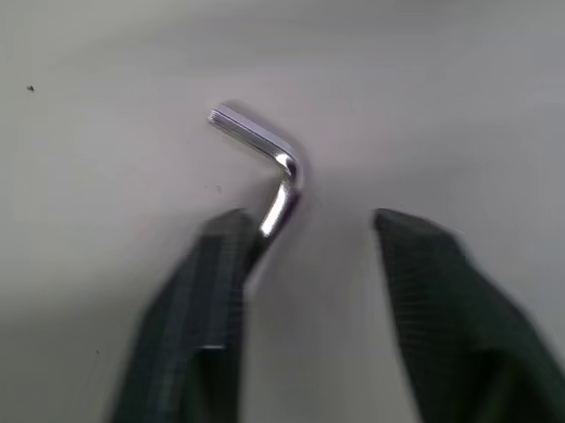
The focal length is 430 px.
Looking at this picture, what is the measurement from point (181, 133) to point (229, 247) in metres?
0.049

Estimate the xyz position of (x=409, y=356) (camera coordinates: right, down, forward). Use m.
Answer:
(0.024, 0.028, 0.085)

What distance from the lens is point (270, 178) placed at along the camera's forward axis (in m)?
0.113

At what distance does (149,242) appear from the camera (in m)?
0.109

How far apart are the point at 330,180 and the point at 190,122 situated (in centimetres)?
4.1

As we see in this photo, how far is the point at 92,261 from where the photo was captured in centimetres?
10.7

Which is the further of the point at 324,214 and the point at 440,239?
the point at 324,214

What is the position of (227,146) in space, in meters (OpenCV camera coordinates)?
(-0.015, -0.017, 0.114)

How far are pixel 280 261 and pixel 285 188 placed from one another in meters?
0.019

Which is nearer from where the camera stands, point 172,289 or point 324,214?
point 172,289

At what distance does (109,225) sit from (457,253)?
82 mm

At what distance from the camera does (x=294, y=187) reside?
113 millimetres

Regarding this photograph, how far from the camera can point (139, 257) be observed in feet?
0.356

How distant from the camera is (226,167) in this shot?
113 mm

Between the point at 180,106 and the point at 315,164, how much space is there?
0.129 ft

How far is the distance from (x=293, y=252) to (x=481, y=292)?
0.048 metres

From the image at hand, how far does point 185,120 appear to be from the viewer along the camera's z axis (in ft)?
0.370

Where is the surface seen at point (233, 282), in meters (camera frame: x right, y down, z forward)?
(-0.008, 0.012, 0.069)

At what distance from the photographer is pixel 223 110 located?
113 millimetres

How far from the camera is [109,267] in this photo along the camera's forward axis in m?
0.107

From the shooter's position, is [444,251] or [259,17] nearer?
[444,251]
